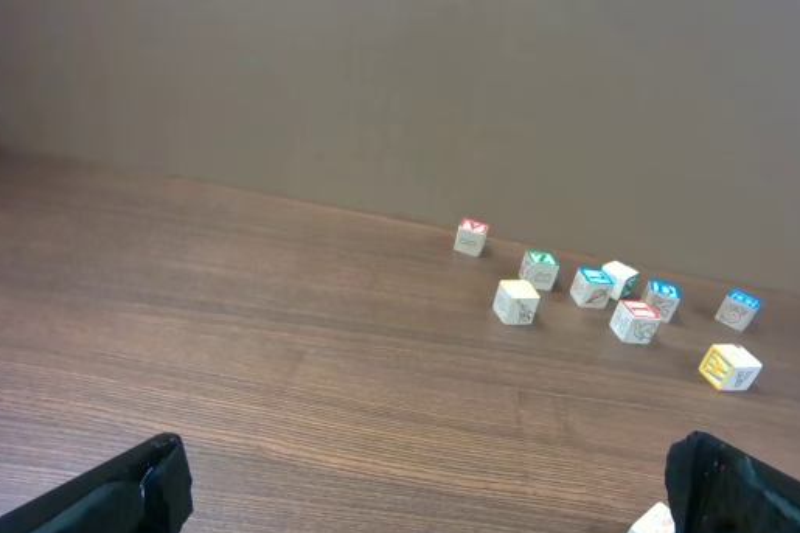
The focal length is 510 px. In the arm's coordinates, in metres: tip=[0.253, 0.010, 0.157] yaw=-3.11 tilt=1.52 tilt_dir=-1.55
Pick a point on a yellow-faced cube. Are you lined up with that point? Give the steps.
Yellow-faced cube: at (727, 367)
Going straight down, the gripper lands: below the image
Offset right in the image: about 0.282 m
Offset up in the image: about 0.268 m
Image right, in the arm's axes = (cos(yaw), sin(yaw)) = (cos(-3.11), sin(-3.11)) = (-1.000, -0.032)
Image up, in the arm's axes = (-sin(yaw), cos(yaw)) = (0.032, -1.000)
Move = offset right * image right + offset up * image up = 0.282 * (-1.000, -0.032) + 0.268 * (0.032, -1.000) = (-0.273, -0.277) m
Goal = tip + move = (0.253, 0.010) + (-0.273, -0.277) = (-0.020, -0.267) m
Length of the move = sqrt((-0.273)^2 + (-0.277)^2) = 0.389 m
Lined up (within 0.02 m)? 0.389 >= 0.02, so no
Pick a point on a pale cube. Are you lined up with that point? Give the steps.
Pale cube: at (518, 297)
Going straight down, the gripper lands: below the image
Offset right in the image: about 0.102 m
Offset up in the image: about 0.321 m
Image right, in the arm's axes = (cos(yaw), sin(yaw)) = (cos(-3.11), sin(-3.11)) = (-1.000, -0.032)
Image up, in the arm's axes = (-sin(yaw), cos(yaw)) = (0.032, -1.000)
Move = offset right * image right + offset up * image up = 0.102 * (-1.000, -0.032) + 0.321 * (0.032, -1.000) = (-0.092, -0.324) m
Goal = tip + move = (0.253, 0.010) + (-0.092, -0.324) = (0.161, -0.314) m
Length of the move = sqrt((-0.092)^2 + (-0.324)^2) = 0.337 m
Lined up (within 0.02 m)? 0.337 >= 0.02, so no
